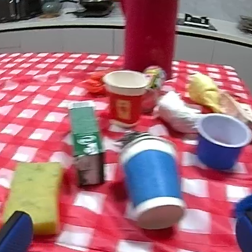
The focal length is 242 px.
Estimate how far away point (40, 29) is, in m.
1.734
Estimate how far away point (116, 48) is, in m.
1.765
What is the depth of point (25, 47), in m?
1.855
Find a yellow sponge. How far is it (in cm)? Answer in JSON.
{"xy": [34, 197], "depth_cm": 24.8}
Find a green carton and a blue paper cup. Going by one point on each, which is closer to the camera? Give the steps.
Green carton: at (86, 146), depth ≈ 27.7 cm
Blue paper cup: at (153, 181), depth ≈ 23.5 cm
Depths: 23.5 < 27.7
Closer to the camera: blue paper cup
